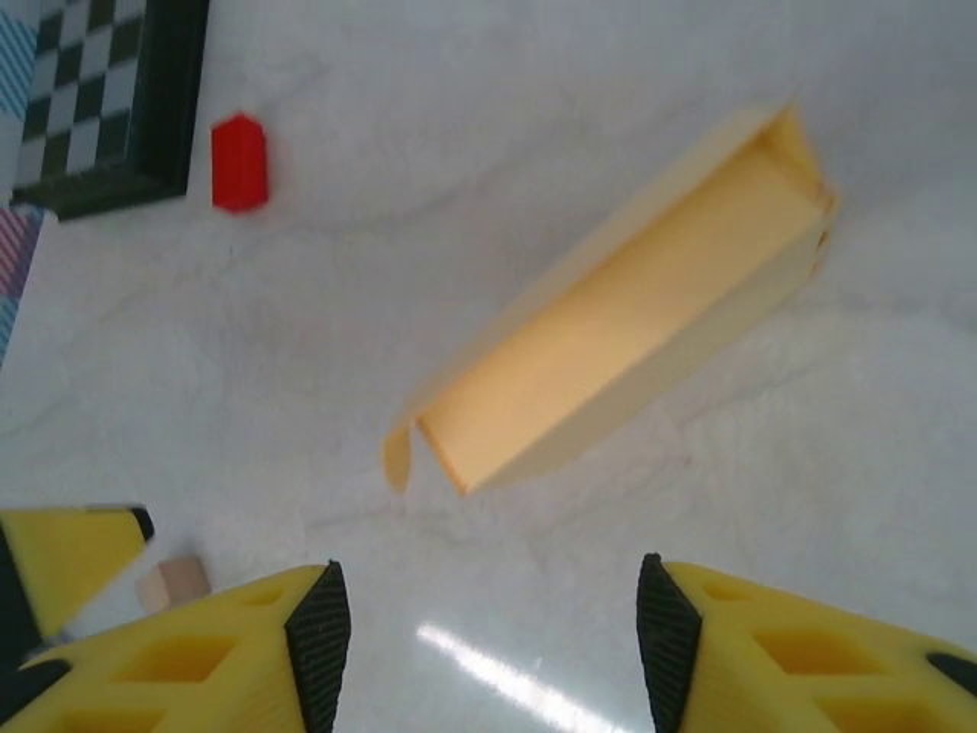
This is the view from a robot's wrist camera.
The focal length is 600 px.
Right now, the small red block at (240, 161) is 403 millimeters from the gripper tips.
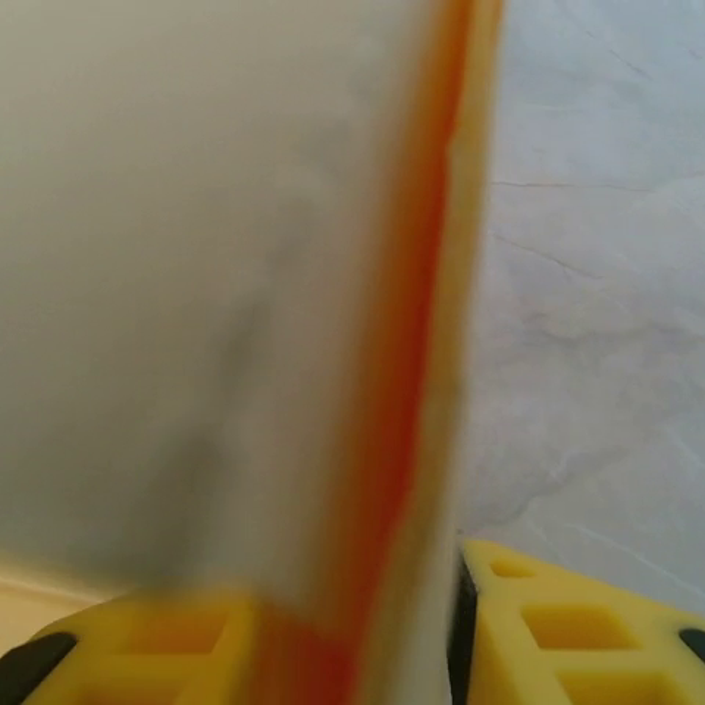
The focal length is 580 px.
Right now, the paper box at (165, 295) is 89 millimeters from the gripper tips.
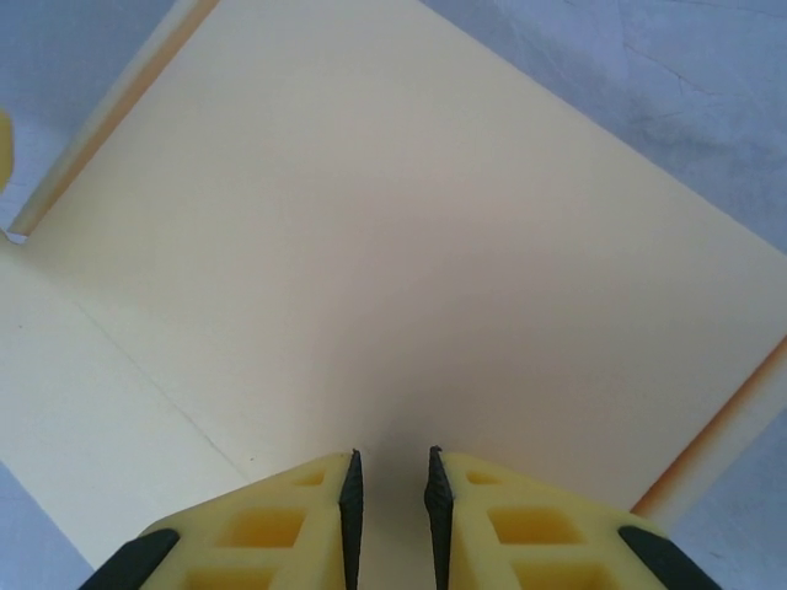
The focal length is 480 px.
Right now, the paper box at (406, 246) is 68 millimeters from the gripper tips.
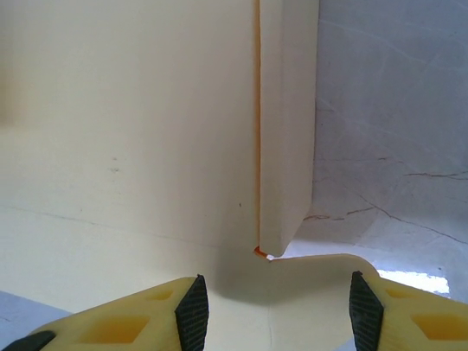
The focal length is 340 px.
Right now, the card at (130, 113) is 68 millimeters from the gripper tips.
